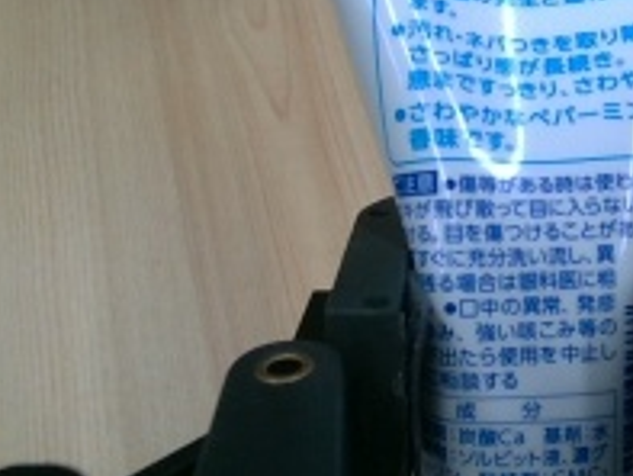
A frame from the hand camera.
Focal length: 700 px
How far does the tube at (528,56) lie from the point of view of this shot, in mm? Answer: Maybe 75 mm.
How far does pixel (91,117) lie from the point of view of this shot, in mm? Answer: Maybe 277 mm.
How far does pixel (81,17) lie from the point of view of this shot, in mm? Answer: Maybe 305 mm.
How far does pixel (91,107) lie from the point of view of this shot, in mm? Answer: Maybe 280 mm.
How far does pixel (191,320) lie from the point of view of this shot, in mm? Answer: Maybe 232 mm.
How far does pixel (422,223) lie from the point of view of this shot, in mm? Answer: Maybe 80 mm.
